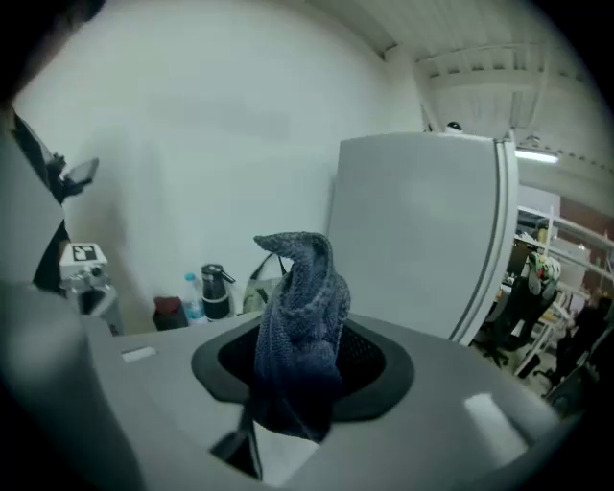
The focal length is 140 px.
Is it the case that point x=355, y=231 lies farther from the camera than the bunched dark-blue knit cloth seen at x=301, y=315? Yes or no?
yes
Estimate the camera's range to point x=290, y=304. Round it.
Point x=290, y=304 appears at a camera distance of 8 cm.
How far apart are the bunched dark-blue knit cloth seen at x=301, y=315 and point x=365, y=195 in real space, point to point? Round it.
Measured point to point, the bunched dark-blue knit cloth seen at x=301, y=315 and point x=365, y=195 are 46 cm apart.
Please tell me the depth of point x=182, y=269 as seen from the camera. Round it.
From the lens, point x=182, y=269 is about 40 cm away.
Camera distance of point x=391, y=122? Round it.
From the viewpoint of this photo, point x=391, y=122 is 77 cm away.
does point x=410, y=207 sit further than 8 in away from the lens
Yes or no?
yes
